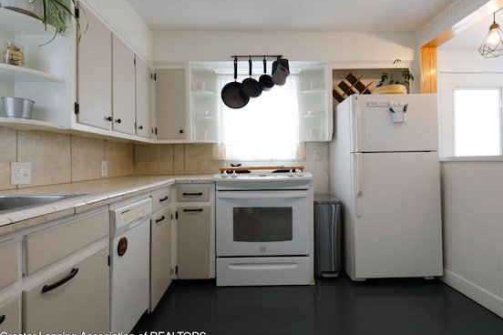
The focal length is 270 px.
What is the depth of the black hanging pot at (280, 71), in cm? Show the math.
Endpoints: (281, 56), (279, 86)
Actual size ≈ 28.7 cm
Size in pixels = √((281 − 279)² + (86 − 56)²) = 30 px
Depth = focal length × actual size ÷ size in pixels = 270 × 28.7 ÷ 30 = 258.3 cm
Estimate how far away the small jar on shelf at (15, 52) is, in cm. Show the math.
Endpoints: (14, 43), (14, 65)
Actual size ≈ 10.6 cm
Size in pixels = 65 − 43 = 22 px
Depth = focal length × actual size ÷ size in pixels = 270 × 10.6 ÷ 22 = 130.1 cm
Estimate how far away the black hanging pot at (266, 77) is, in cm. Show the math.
Endpoints: (263, 58), (272, 87)
Actual size ≈ 31.1 cm
Size in pixels = √((272 − 263)² + (87 − 58)²) = 30 px
Depth = focal length × actual size ÷ size in pixels = 270 × 31.1 ÷ 30 = 279.9 cm
